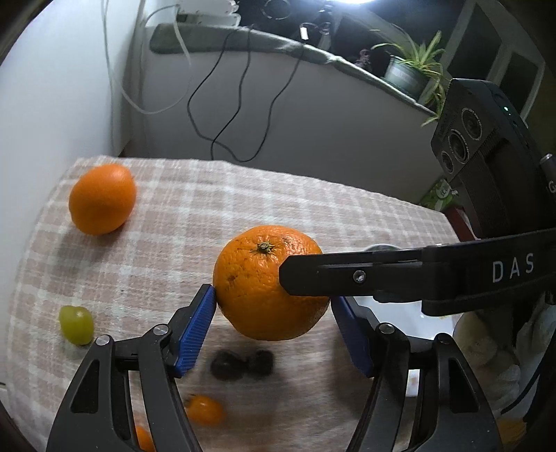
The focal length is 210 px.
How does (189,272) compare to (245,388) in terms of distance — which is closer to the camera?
(245,388)

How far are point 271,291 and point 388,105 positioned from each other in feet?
2.103

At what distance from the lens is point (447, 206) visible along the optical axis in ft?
2.383

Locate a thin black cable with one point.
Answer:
(239, 106)

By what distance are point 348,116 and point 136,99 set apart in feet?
1.884

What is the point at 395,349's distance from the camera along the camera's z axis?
0.061 m

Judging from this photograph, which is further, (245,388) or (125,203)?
(125,203)

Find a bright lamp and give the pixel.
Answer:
(357, 1)

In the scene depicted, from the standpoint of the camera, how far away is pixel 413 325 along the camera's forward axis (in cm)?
20.4

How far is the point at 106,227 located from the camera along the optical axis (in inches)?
6.27

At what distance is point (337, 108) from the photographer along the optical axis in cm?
48.8

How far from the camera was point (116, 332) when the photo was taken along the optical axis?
12.8 centimetres

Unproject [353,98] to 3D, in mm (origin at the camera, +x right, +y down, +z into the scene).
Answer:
(214, -355, 465)

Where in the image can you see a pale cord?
(115, 80)

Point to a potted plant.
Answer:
[410, 70]

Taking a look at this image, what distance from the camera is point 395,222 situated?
34.1 cm

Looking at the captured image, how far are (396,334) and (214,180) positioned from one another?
25.8 cm

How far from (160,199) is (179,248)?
72 mm

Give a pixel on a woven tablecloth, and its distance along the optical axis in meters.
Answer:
(243,208), 0.253 meters

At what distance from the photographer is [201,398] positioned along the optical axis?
108mm

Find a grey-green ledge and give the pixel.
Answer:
(263, 40)

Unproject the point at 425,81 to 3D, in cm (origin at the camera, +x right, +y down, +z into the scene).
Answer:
(48.6, -47.9, 42.2)

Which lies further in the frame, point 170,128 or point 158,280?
point 170,128
